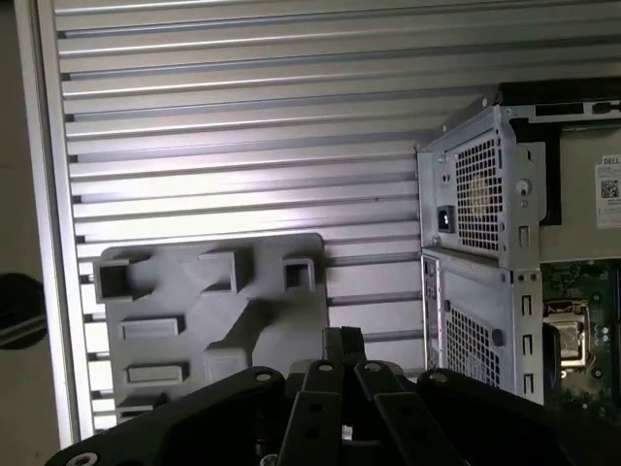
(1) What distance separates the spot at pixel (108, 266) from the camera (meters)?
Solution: 0.335 metres.
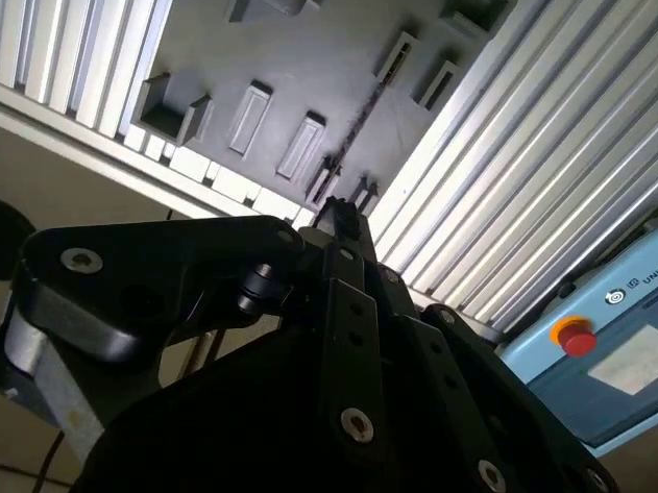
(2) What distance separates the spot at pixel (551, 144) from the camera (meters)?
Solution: 0.338 metres.
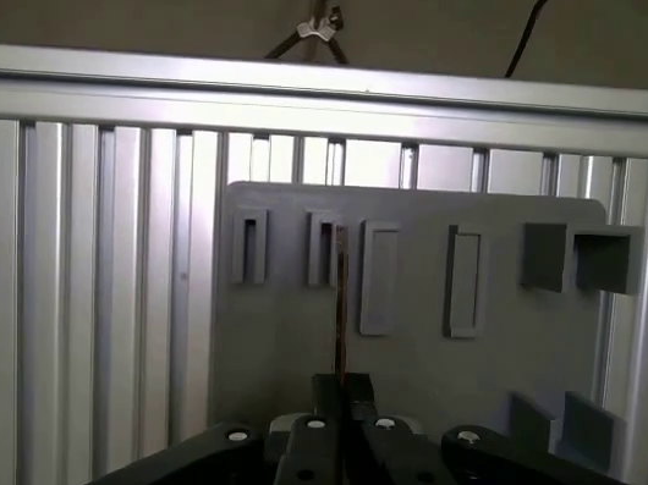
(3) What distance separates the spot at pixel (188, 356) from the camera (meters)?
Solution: 0.254 metres.
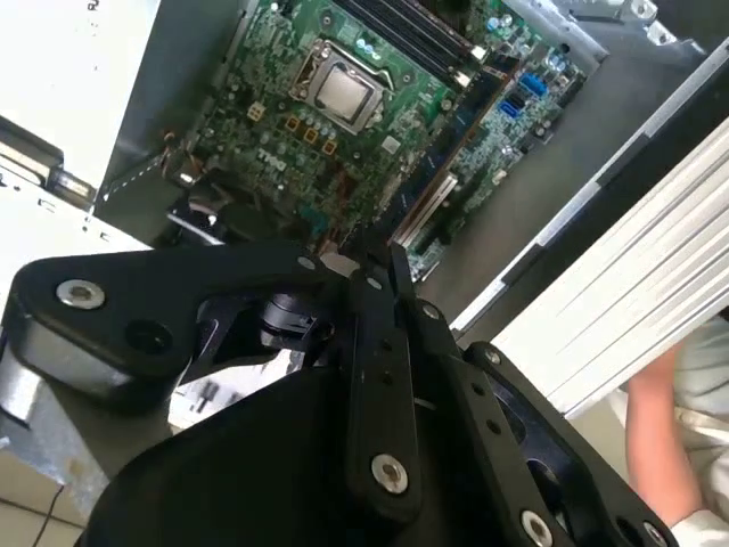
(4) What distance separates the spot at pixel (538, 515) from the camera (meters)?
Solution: 0.067 metres.
